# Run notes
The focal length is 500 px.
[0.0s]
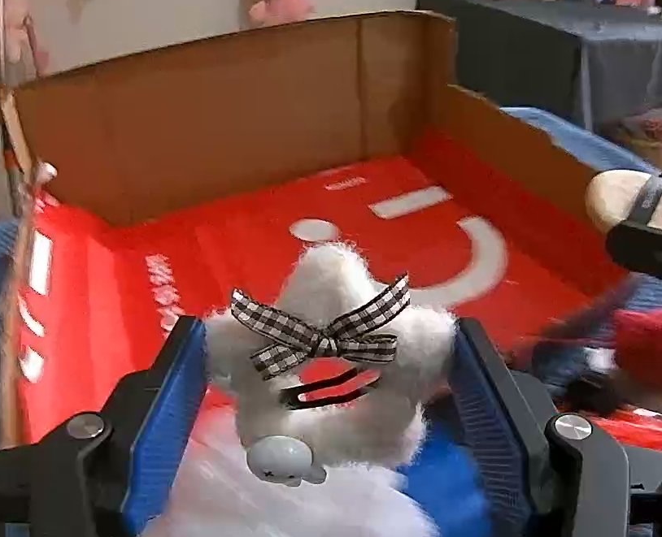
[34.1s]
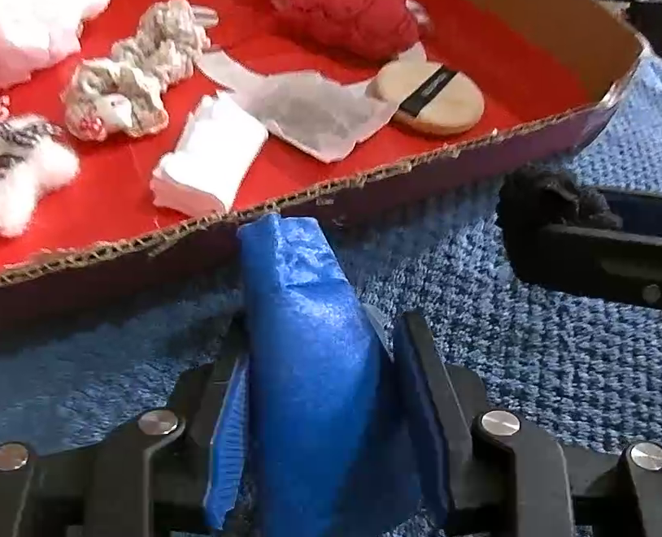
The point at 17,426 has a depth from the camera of 12.5 cm.
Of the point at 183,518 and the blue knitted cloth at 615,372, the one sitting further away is the blue knitted cloth at 615,372.
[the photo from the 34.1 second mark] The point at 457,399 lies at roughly 9.1 cm from the camera.
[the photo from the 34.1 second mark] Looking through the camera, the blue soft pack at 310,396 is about 10.1 cm away.
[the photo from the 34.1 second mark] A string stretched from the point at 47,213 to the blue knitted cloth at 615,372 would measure 21.8 cm.
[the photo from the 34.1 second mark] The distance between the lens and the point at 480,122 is 22.8 cm.
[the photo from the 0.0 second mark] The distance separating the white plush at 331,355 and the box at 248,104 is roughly 30.8 cm.
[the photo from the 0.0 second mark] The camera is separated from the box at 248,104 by 37.4 cm.
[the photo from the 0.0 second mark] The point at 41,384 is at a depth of 22.2 cm.
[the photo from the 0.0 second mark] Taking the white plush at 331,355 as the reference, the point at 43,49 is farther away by 92.9 cm.
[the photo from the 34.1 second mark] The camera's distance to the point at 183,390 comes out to 9.5 cm.
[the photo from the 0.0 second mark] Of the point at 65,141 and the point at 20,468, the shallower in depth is the point at 20,468.
